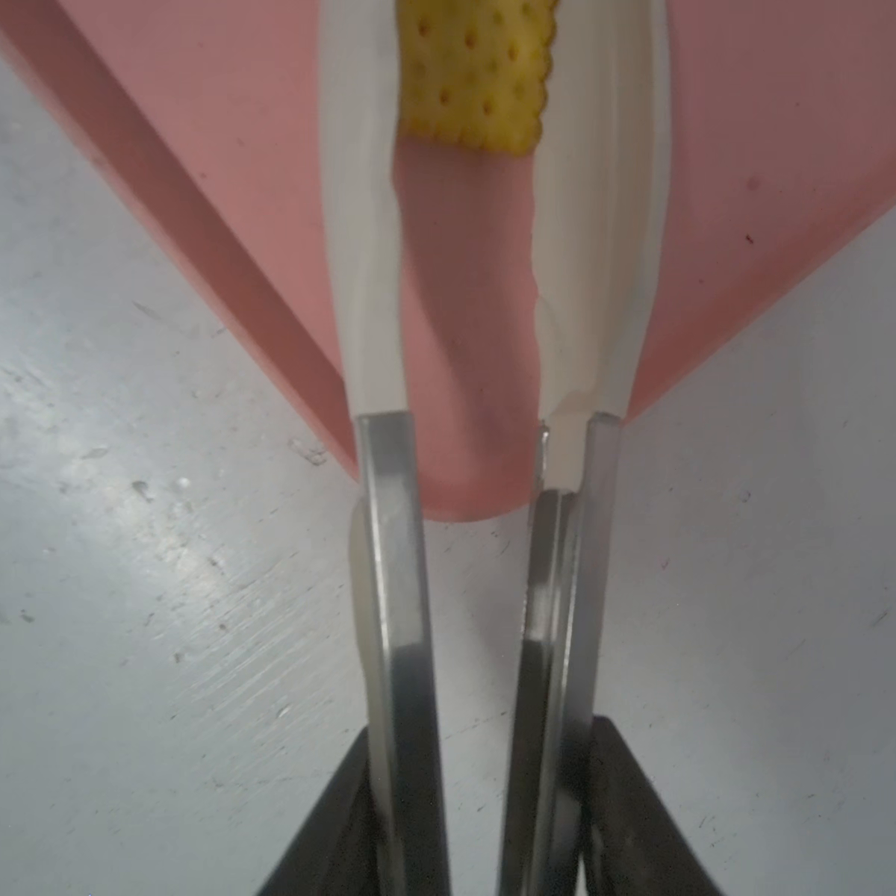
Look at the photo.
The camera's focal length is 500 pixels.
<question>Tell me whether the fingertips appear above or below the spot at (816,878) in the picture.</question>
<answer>above</answer>
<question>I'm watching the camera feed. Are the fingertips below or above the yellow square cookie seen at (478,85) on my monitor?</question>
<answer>below</answer>
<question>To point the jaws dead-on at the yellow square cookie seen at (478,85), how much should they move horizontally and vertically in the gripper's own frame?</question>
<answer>right 0.001 metres; up 0.106 metres</answer>
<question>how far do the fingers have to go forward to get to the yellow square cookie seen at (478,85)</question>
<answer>about 0.061 metres</answer>
